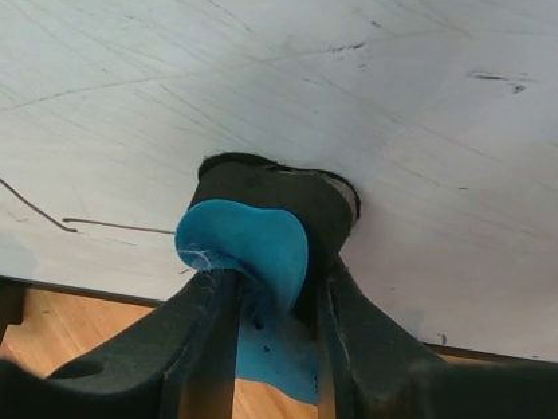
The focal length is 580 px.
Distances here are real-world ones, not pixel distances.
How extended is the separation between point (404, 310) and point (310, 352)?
0.099 metres

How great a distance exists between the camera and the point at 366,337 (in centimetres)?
9.0

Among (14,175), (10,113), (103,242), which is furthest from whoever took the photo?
(103,242)

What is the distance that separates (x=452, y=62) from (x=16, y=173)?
0.374 ft

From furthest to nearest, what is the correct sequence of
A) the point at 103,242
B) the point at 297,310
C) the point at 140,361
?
the point at 103,242 → the point at 297,310 → the point at 140,361

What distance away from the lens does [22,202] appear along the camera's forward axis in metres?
0.164

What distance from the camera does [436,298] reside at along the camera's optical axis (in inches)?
6.54

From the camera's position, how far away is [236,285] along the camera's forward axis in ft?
0.378

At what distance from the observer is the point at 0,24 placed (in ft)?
0.359

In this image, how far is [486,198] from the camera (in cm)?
12.2

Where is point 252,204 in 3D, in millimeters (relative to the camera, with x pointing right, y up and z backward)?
(-5, 1, -117)

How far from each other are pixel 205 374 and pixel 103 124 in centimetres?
7.3

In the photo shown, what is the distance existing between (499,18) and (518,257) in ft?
0.238

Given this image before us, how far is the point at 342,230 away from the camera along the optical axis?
0.123m

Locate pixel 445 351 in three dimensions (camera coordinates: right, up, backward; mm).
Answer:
(58, -49, -198)

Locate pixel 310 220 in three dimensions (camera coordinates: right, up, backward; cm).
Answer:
(0.6, -0.2, -11.6)

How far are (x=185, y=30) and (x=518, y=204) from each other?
7.8cm

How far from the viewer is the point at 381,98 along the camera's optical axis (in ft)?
0.343

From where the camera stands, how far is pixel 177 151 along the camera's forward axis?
0.427ft

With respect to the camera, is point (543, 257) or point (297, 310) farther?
point (543, 257)

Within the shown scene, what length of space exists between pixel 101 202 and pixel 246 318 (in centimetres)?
7.3

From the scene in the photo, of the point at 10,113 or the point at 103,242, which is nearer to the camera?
the point at 10,113
